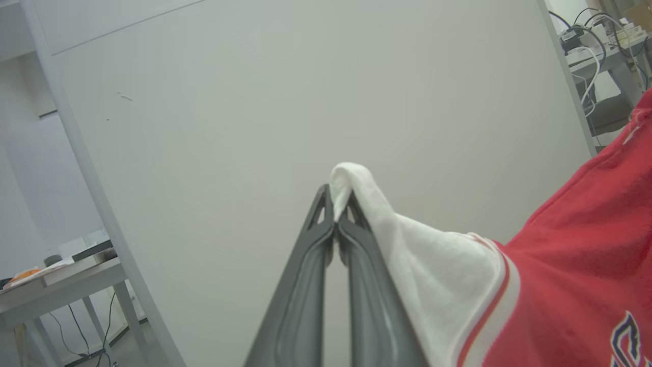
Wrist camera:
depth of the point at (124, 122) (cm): 39.2
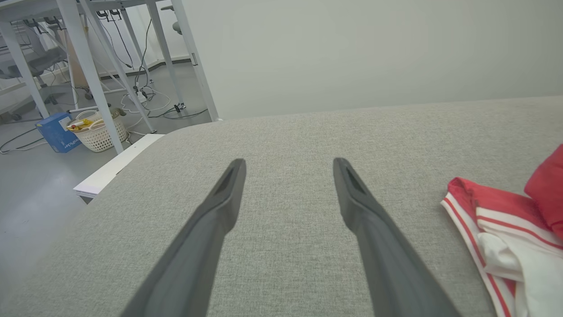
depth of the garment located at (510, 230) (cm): 16.5
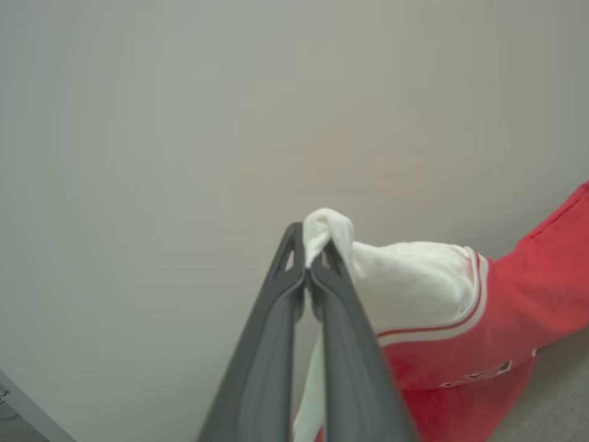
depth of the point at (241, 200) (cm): 39.2
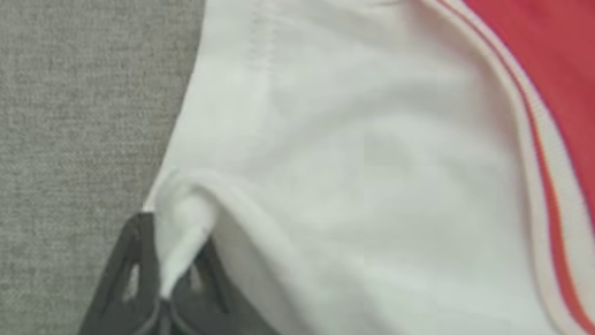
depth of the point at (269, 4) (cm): 16.2
